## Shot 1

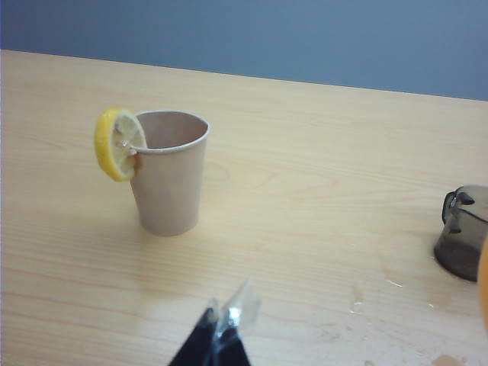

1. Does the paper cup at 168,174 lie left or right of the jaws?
left
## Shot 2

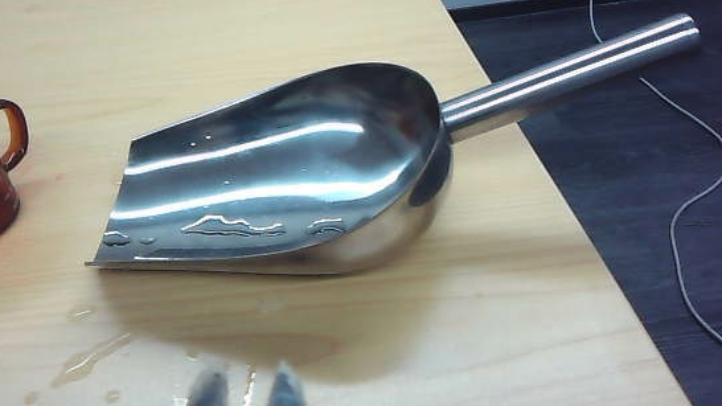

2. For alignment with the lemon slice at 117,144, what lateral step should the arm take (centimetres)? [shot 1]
8.5 centimeters left
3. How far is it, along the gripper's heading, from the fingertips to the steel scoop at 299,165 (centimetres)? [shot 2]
about 18.3 centimeters
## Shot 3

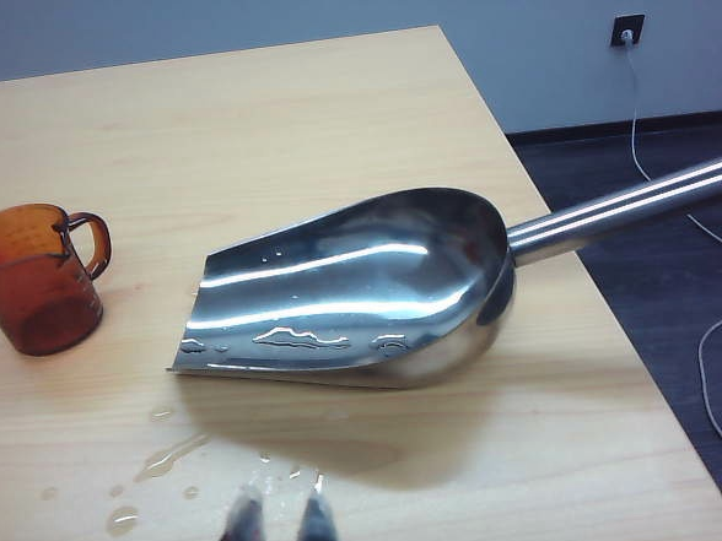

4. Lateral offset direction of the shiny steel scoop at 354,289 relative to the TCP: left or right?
right
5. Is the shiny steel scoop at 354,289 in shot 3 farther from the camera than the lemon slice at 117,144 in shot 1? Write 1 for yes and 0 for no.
1
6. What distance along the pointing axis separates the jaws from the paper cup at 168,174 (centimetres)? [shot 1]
about 17.4 centimeters
